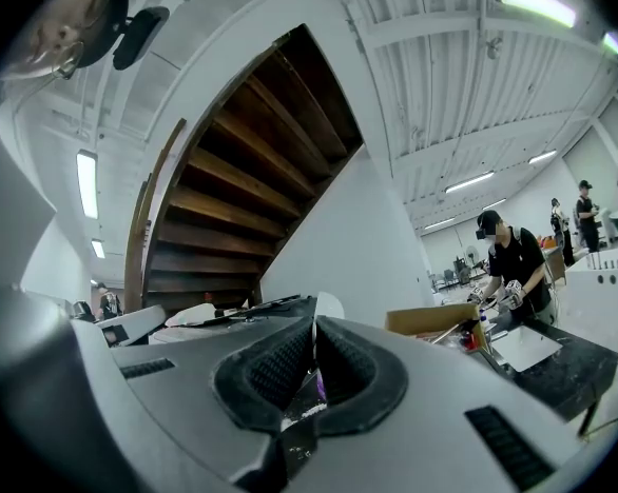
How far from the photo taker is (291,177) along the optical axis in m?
1.287

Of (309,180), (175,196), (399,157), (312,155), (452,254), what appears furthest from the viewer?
(452,254)

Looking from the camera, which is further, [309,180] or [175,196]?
[309,180]

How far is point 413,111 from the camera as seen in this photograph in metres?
1.160

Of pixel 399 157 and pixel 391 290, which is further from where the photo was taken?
pixel 399 157

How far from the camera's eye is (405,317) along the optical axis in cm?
83.0

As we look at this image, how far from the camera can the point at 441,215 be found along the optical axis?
11.772ft

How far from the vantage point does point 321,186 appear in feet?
5.394

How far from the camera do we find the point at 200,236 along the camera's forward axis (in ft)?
3.743

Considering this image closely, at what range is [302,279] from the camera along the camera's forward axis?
68.40 inches

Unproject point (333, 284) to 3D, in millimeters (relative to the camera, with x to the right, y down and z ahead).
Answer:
(248, 389, 1571)

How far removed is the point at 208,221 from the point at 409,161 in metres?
2.630

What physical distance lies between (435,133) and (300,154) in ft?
6.078

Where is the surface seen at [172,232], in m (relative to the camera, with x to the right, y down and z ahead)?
(-0.976, -0.091, 0.943)

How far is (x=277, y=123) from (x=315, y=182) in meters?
0.822

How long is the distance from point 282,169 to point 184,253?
3.584 ft

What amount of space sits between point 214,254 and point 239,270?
1.098 ft

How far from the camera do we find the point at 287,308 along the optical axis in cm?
110.5

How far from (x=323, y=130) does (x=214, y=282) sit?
185.0 cm

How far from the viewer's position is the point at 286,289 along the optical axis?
182.5cm

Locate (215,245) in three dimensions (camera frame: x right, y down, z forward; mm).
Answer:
(-785, 1, 1241)

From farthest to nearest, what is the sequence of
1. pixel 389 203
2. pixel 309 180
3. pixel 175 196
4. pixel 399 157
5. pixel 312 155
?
pixel 399 157 → pixel 309 180 → pixel 389 203 → pixel 312 155 → pixel 175 196
